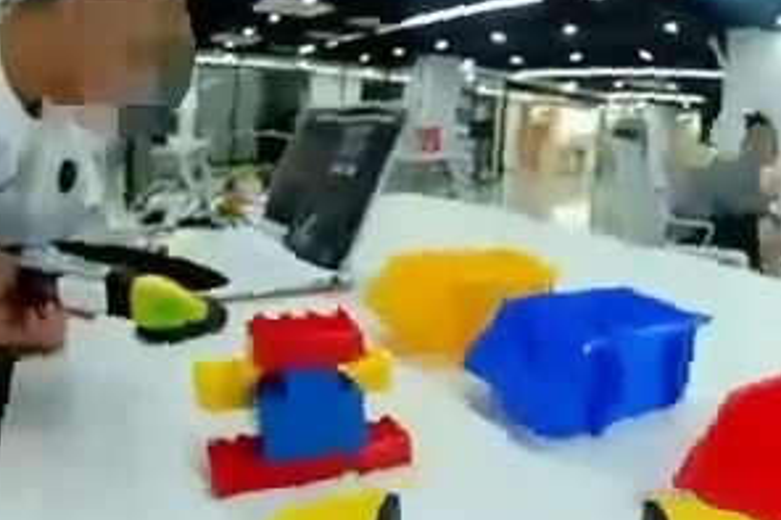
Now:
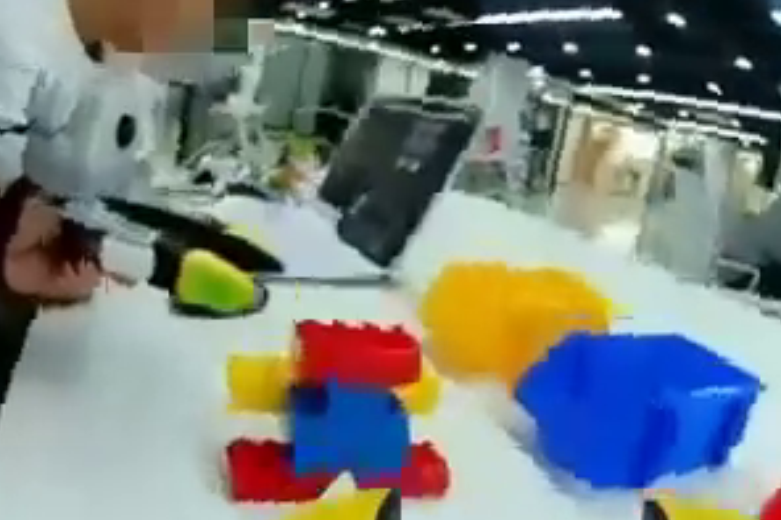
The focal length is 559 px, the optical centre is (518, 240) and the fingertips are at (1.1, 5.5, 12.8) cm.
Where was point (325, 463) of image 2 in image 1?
[294, 448]
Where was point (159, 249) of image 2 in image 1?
[111, 280]
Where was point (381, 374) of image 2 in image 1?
[327, 355]
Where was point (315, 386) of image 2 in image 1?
[271, 376]
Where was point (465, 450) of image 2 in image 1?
[425, 421]
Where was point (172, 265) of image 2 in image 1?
[124, 291]
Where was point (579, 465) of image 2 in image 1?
[537, 421]
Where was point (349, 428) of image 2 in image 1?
[308, 411]
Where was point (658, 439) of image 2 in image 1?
[606, 384]
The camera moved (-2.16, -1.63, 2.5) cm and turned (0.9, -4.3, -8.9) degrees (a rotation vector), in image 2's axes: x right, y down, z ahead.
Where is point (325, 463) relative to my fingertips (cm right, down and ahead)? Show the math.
In image 1: (294, 448)
Lens distortion: too large to triangulate
Depth ≈ 27.0 cm
Right of the camera ≈ -10.3 cm
Down from the camera ≈ 12.0 cm
From the fingertips = (right, down, depth) - fingertips = (-10.3, 12.0, 27.0) - (1.1, 5.5, 12.8) = (-11.4, 6.5, 14.2) cm
Would closing now pinch that exact spot? no
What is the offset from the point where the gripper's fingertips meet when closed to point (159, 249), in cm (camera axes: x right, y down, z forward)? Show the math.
In image 1: (111, 280)
Lens distortion: too large to triangulate
Depth ≈ 26.8 cm
Right of the camera ≈ -20.2 cm
Down from the camera ≈ 0.5 cm
From the fingertips = (right, down, depth) - fingertips = (-20.2, 0.5, 26.8) - (1.1, 5.5, 12.8) = (-21.3, -5.0, 14.0) cm
Would closing now pinch that exact spot? no
